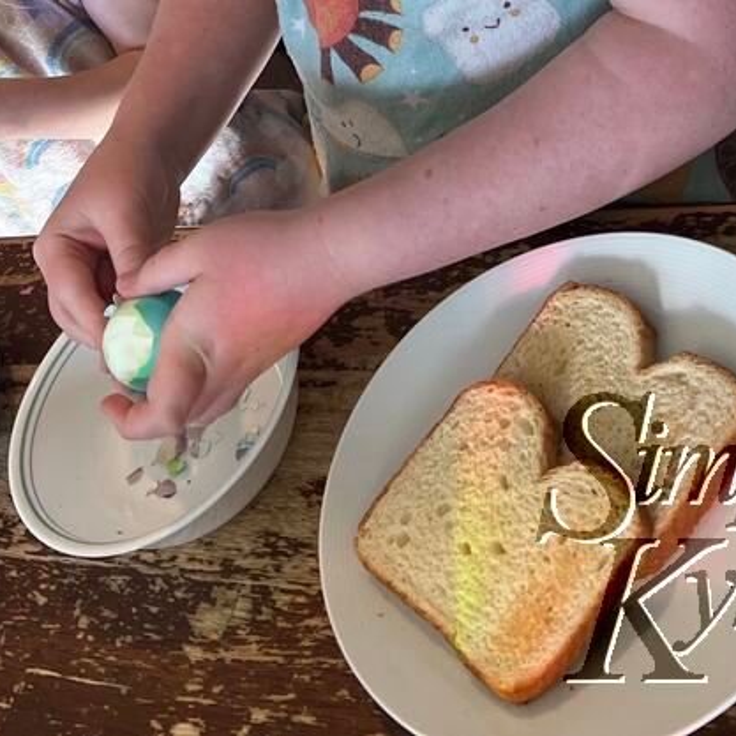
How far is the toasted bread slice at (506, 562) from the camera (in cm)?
54.6
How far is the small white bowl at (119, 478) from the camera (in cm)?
66.4
